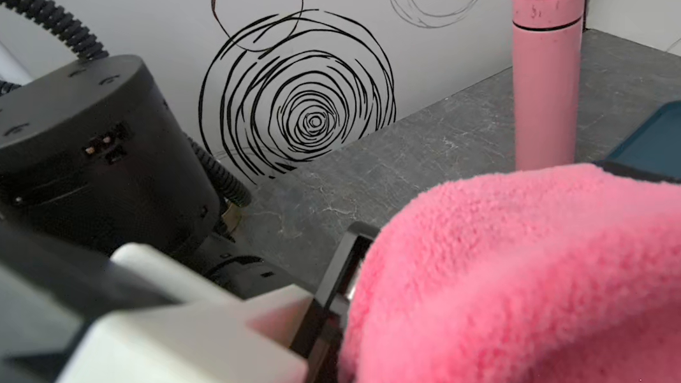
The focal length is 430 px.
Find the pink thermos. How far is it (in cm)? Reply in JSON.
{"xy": [545, 72], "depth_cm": 41.3}
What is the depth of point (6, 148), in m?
0.115
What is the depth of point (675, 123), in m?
0.536
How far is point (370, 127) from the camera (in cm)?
75.0
